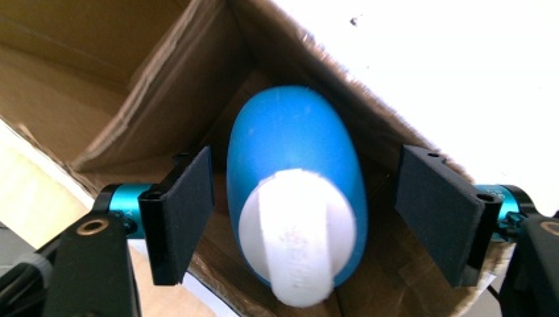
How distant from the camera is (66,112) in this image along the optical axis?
15.0 centimetres

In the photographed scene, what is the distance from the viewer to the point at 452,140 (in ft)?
0.857

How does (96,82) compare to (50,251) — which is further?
(96,82)

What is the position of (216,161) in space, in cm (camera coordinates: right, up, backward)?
(-5.7, -0.4, -26.4)

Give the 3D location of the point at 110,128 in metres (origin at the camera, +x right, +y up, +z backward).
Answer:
(-0.065, 0.011, -0.110)

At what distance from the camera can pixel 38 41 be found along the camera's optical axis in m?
0.176

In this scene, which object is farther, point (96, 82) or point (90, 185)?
point (96, 82)

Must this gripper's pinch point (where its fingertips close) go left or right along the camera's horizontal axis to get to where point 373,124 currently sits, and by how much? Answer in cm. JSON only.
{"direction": "right", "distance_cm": 2.8}

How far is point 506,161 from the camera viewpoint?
0.851 feet

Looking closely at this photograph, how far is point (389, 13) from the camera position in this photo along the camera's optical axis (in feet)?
0.846

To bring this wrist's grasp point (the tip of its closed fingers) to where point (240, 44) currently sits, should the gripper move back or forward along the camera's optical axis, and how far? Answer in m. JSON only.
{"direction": "forward", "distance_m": 0.066}

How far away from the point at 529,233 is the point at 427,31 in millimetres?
249

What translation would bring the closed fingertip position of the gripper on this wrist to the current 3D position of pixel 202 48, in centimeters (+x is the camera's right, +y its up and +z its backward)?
(-4.7, 5.8, -2.2)

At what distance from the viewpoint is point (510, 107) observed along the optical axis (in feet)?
0.842

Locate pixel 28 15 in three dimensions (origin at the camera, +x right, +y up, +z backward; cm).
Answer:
(-14.3, 8.2, -16.3)

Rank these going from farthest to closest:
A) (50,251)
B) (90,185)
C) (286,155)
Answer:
(90,185) > (286,155) > (50,251)

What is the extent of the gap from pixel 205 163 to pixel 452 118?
250 mm

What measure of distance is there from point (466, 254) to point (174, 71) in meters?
0.125

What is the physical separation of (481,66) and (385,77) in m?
0.086

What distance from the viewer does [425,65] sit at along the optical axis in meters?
0.259

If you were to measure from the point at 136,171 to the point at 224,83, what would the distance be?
91mm

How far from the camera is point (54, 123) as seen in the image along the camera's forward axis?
133mm

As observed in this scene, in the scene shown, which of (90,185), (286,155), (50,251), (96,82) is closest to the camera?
(50,251)

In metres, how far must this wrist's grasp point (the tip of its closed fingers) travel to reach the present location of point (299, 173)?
0.017

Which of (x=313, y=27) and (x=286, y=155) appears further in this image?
(x=313, y=27)

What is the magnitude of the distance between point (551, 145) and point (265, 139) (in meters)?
0.300

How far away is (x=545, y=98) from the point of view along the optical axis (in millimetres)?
254
